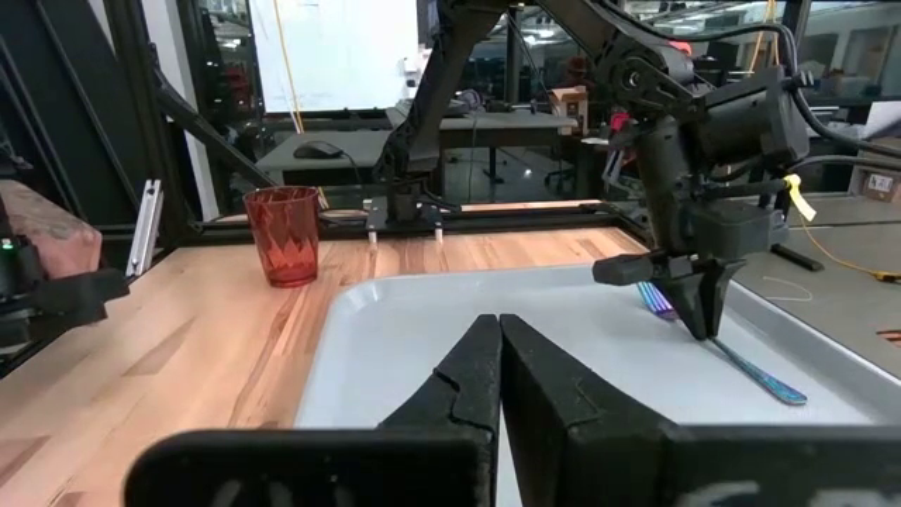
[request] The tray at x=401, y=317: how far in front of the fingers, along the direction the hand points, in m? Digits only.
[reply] 0.338
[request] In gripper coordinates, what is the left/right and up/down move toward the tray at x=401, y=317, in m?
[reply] left 0.068 and down 0.177
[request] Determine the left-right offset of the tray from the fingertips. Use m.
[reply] left 0.068
